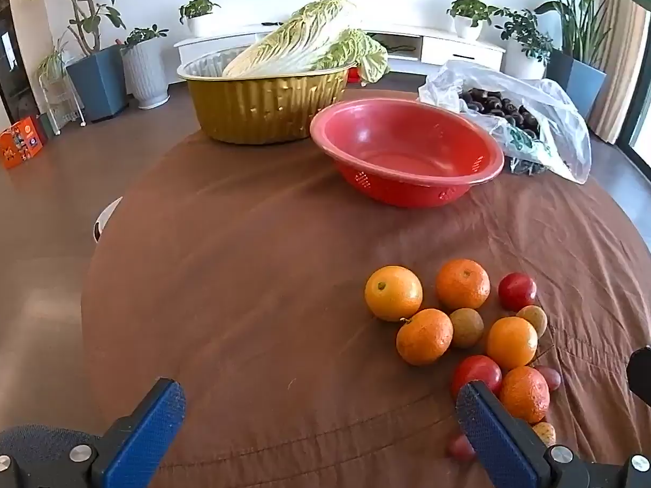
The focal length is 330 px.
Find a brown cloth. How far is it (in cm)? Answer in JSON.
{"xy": [308, 469], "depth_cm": 16.5}
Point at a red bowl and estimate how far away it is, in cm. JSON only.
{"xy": [403, 152], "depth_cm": 36.8}
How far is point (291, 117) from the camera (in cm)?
35.8
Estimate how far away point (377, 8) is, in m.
1.55
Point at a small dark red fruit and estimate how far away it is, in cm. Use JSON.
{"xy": [516, 290], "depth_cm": 21.6}
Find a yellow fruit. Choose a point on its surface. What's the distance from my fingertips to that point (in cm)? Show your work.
Where the fingertips would meet: pixel (320, 375), depth ≈ 13.1 cm
Yellow fruit: pixel (394, 290), depth ≈ 20.3 cm
Ahead = object depth − fingertip depth = 20.3 − 13.1 = 7.2 cm
Right of the fingertips ≈ 4.6 cm
Down from the fingertips ≈ -3.4 cm
Distance = √(ahead² + right² + down²) = √(7.2² + 4.6² + (-3.4)²) = 9.2 cm
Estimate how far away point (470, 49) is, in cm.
145.6
